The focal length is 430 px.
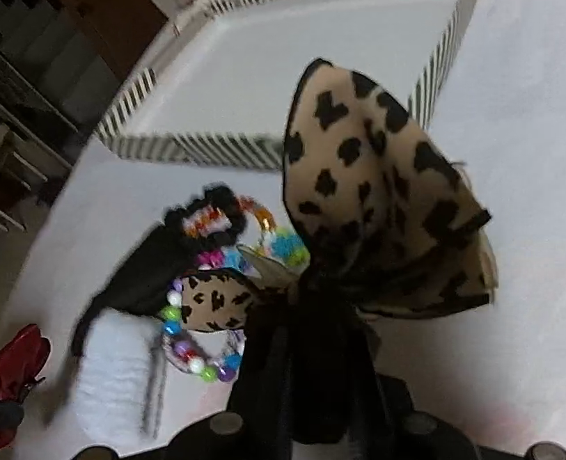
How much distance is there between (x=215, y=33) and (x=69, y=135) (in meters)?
2.170

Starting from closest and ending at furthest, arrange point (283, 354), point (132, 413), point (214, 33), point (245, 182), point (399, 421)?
point (399, 421) < point (283, 354) < point (132, 413) < point (245, 182) < point (214, 33)

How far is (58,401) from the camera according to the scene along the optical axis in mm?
294

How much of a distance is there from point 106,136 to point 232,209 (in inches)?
7.93

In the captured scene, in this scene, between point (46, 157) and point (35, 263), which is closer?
point (35, 263)

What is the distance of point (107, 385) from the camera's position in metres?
0.223

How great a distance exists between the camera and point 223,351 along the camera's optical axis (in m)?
0.236

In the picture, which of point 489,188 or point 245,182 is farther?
point 245,182

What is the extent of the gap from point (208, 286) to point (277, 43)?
0.313 m

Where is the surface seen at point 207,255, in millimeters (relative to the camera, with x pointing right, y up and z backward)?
(-49, -17, -273)

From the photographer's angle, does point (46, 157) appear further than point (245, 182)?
Yes

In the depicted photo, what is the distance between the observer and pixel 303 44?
37.0cm

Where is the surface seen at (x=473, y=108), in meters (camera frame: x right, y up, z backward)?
(0.119, 0.077, -0.242)

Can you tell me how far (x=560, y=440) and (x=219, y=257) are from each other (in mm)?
219

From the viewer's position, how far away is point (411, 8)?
1.066ft

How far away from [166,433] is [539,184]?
256 millimetres

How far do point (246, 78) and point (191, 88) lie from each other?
0.081 m

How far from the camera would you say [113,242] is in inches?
14.12

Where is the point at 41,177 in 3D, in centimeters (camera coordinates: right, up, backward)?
(-166.3, 35.5, -257.7)

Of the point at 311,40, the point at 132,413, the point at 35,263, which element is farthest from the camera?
the point at 35,263

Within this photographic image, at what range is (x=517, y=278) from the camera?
17.8 cm

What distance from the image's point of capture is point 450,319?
0.186 meters

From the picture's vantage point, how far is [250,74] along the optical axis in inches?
15.20
